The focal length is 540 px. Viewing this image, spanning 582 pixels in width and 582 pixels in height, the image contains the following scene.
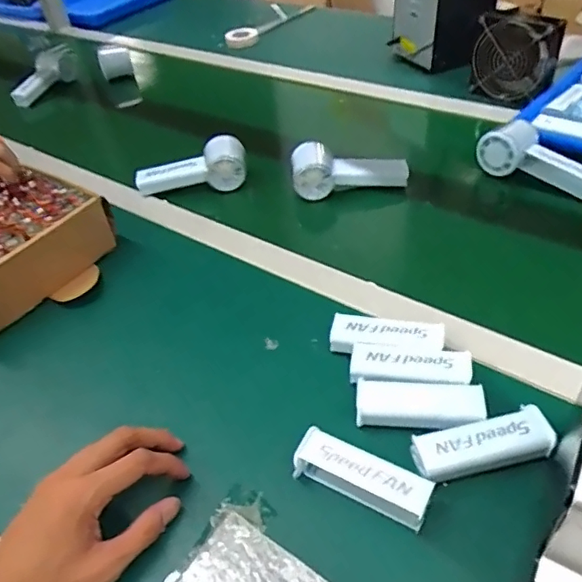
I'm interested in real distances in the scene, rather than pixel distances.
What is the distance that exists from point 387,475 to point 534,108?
631 millimetres

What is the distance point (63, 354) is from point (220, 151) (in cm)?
33.2

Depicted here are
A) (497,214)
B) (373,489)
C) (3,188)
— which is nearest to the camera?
(373,489)

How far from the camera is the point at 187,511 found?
1.354 ft

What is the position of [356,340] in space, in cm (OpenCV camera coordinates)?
(6.0, 4.5, 49.3)

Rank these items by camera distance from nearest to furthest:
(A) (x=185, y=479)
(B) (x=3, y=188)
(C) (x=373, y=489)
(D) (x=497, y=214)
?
1. (C) (x=373, y=489)
2. (A) (x=185, y=479)
3. (B) (x=3, y=188)
4. (D) (x=497, y=214)

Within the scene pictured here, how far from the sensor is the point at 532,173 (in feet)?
2.23

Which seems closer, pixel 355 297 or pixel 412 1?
pixel 355 297

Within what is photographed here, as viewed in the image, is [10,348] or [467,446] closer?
[467,446]

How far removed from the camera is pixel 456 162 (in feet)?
3.64

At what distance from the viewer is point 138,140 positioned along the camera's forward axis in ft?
3.82

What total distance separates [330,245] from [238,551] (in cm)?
47.9

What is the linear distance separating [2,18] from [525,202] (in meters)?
1.48

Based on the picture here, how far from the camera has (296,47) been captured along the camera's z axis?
1274 millimetres

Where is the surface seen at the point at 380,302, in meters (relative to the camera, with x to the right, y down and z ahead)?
(0.098, 0.012, 0.583)

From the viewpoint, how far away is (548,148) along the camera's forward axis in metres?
0.70

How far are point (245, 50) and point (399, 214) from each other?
25.67 inches

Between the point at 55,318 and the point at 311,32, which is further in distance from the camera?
the point at 311,32

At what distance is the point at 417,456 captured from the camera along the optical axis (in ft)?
1.35

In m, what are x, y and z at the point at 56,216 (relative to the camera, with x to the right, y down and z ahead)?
(-0.262, -0.084, 0.597)

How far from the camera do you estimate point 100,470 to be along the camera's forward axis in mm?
378

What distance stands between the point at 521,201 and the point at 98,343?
22.20 inches

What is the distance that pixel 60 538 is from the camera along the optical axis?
1.155 feet
